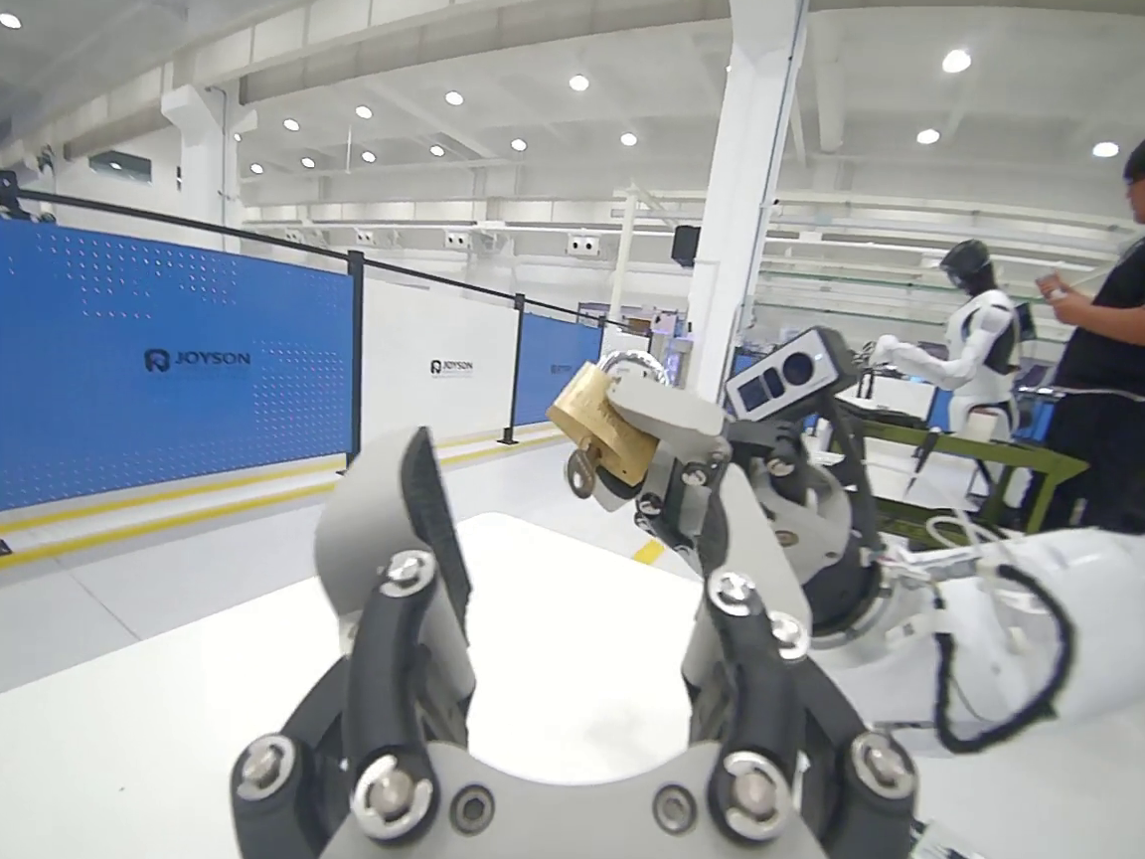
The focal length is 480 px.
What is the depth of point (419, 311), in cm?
277.8
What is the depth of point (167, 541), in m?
1.61
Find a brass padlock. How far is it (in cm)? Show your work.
Pixel: (612, 446)
Endpoints: (561, 392), (629, 485)
Span in the image = √((629 - 561)² + (485 - 392)²) = 115 px
Real span ≈ 4.6 cm
Distance from the camera = focal length · real span / span in the image = 480 · 4.6 / 115 = 19.2 cm
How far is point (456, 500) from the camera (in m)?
2.48
